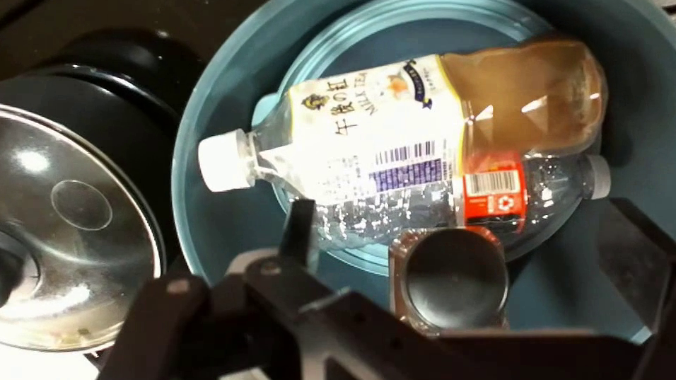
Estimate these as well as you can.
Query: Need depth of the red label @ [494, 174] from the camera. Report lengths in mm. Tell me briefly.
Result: The red label @ [494, 174] lies at roughly 307 millimeters from the camera.
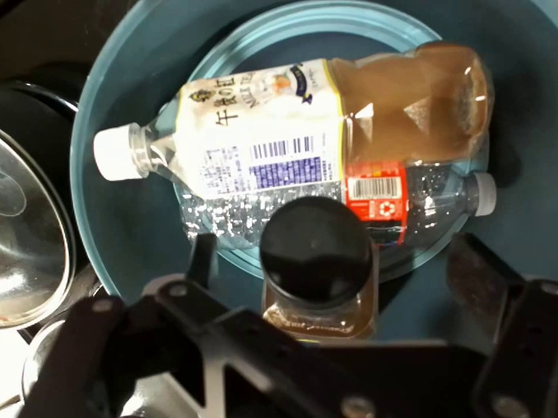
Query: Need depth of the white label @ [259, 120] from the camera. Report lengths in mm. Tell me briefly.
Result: The white label @ [259, 120] lies at roughly 221 millimeters from the camera.
